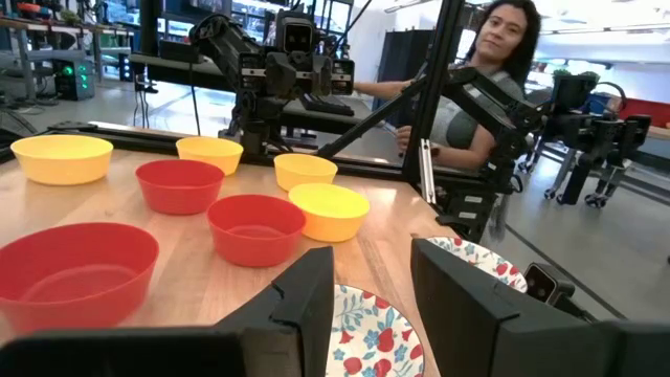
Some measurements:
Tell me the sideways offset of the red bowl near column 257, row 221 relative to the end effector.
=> 121 millimeters to the left
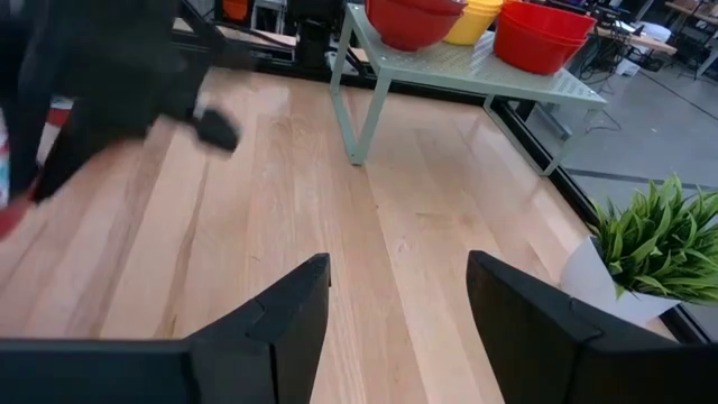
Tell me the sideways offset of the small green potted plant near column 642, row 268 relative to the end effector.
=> 221 millimeters to the right
